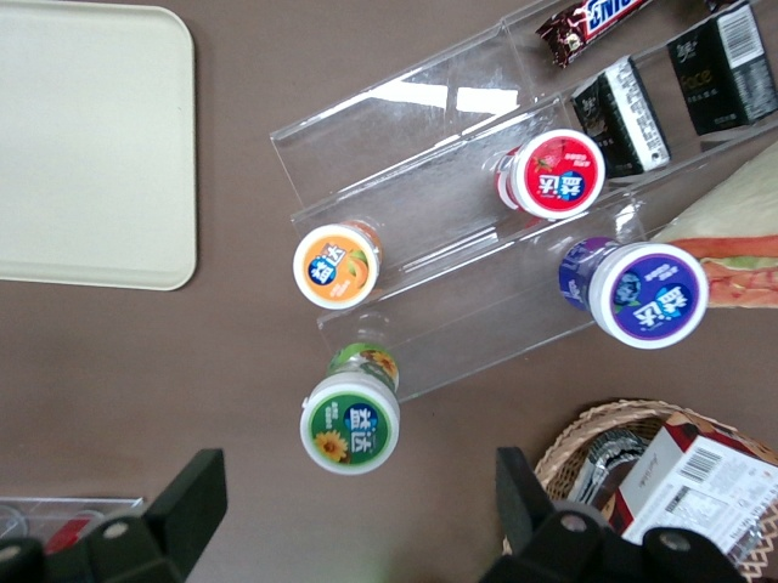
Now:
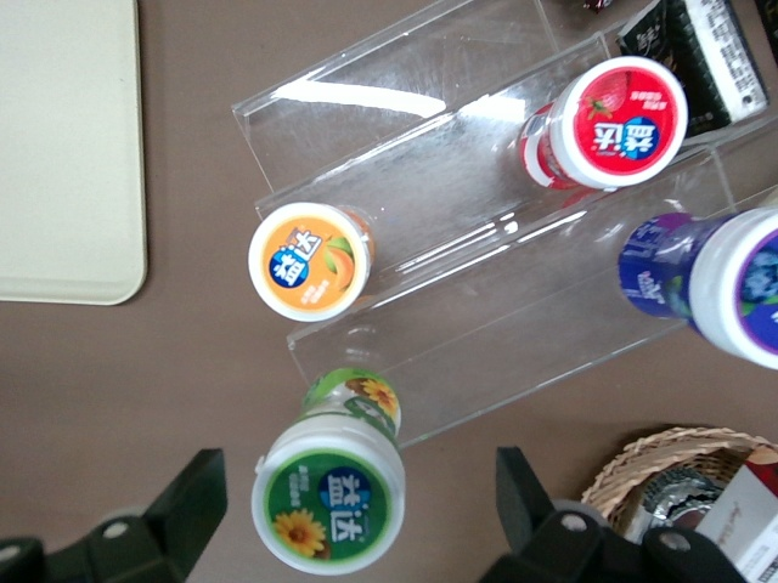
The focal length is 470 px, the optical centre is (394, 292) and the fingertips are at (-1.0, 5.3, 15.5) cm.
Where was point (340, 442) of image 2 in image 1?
[358, 388]
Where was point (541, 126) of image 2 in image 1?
[508, 169]
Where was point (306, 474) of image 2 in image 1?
[336, 407]
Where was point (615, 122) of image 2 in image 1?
[554, 174]
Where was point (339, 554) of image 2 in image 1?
[356, 460]
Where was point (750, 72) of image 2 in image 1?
[657, 136]
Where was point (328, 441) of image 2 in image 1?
[351, 387]
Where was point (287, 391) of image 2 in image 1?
[315, 359]
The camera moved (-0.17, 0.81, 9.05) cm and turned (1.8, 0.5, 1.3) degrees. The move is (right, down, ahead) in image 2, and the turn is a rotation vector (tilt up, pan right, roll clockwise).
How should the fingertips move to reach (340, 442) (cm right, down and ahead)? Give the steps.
Match in image 1: (358, 388)
Lens distortion: small
Corrected for the turn = (358, 388) rotated by (-1.8, -0.5, -1.3) degrees = (356, 404)
Parallax in y = 404 − 442 = -38 px
Pixels from centre = 404 − 292 = 112 px
Depth = (focal length × move down − pixels from centre × move ahead) ÷ parallax = (470 × 0.81 − 112 × 9.05) ÷ (-38) = (380.7 − 1013.6) ÷ (-38) = -632.9 ÷ (-38) = 16.7 cm
Right of the camera = (x − centre x) × depth ÷ focal length = (340 − 394) × 16.7 ÷ 470 = -1.9 cm
Down from the camera = (y − centre y) × depth ÷ focal length = (442 − 292) × 16.7 ÷ 470 = 5.3 cm
Offset = (right, down, depth) − fingertips = (-1.9, 5.3, 16.7) − (-1.0, 5.3, 15.5) = (-0.9, 0.0, 1.2) cm
Is that point where the fingertips would close? maybe
